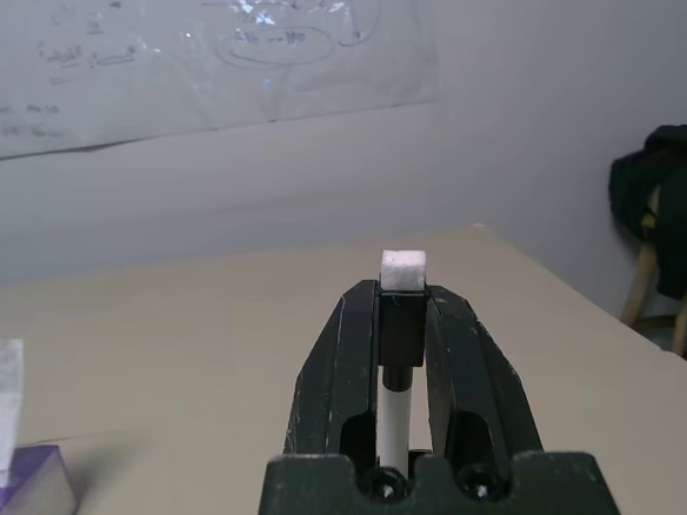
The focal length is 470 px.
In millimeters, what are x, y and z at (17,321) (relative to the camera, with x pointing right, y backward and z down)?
(-599, -856, 118)

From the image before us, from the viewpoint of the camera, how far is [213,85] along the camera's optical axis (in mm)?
1389

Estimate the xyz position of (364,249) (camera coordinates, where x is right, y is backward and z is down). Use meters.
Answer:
(0.046, -1.036, -0.017)

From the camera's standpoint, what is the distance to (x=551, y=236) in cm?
163.5

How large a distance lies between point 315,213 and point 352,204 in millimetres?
123

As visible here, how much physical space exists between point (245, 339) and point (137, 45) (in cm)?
109.2

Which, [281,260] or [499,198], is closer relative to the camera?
[281,260]

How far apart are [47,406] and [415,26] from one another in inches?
52.13

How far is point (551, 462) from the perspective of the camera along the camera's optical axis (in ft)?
0.21

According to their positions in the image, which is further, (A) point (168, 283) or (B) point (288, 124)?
(B) point (288, 124)

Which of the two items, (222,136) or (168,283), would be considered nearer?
(168,283)

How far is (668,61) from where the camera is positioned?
4.790ft

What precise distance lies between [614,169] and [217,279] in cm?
135.4

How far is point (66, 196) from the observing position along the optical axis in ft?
4.76

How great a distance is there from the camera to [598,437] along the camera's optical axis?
1.291ft

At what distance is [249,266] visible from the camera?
40.10 inches

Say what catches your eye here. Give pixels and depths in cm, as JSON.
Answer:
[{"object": "white pen", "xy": [401, 269], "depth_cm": 12.9}]

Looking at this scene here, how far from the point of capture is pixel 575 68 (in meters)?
1.45
